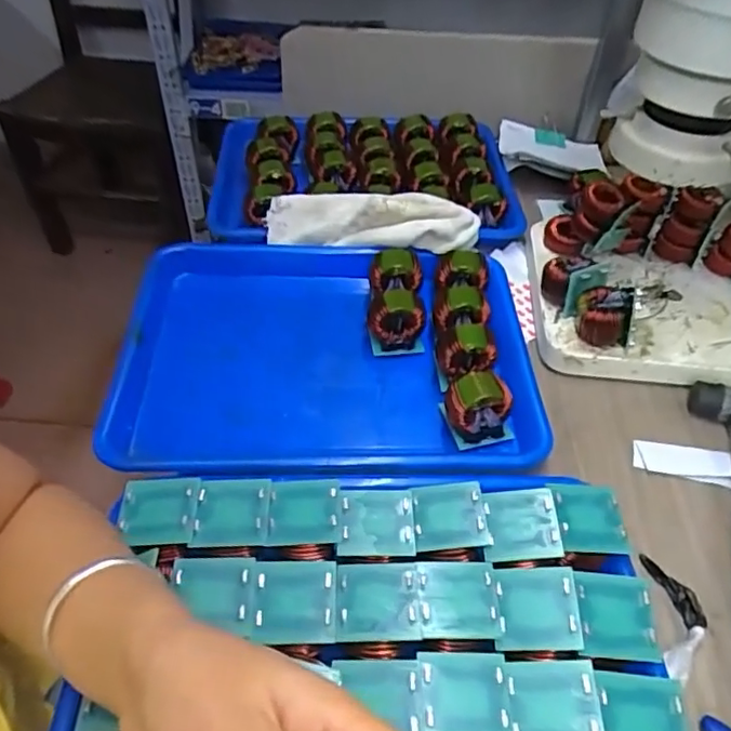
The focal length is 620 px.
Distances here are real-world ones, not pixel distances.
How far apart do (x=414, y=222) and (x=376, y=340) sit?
13.0 cm

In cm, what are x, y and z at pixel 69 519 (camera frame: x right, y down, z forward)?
(-16.9, 8.8, 35.3)

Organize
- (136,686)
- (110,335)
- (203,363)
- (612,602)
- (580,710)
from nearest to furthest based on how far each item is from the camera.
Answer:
(136,686), (580,710), (612,602), (203,363), (110,335)

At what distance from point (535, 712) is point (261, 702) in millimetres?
178

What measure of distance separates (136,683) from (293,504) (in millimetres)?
176

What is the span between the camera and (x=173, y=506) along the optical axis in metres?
0.389

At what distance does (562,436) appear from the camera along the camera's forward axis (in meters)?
0.497

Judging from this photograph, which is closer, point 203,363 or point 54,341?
point 203,363

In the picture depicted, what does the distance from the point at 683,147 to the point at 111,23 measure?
1951mm

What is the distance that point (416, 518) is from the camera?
38.8 centimetres

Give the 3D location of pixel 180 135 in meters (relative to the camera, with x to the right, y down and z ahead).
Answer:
(-0.488, -0.604, 1.622)

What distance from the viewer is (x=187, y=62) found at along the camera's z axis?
162.1 cm

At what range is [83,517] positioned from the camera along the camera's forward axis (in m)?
0.356

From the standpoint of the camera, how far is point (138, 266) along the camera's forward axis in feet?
6.574

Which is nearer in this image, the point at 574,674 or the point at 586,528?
the point at 574,674

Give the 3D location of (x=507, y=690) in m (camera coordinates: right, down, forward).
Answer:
(0.073, 0.168, 0.318)

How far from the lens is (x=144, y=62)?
6.279 ft

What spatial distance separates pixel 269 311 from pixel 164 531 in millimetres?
263

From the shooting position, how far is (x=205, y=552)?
0.368 m

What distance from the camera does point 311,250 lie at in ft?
1.993

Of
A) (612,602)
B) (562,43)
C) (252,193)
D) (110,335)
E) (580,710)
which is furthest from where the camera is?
(110,335)

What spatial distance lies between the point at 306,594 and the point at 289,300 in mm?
314

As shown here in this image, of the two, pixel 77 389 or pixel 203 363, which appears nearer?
pixel 203 363
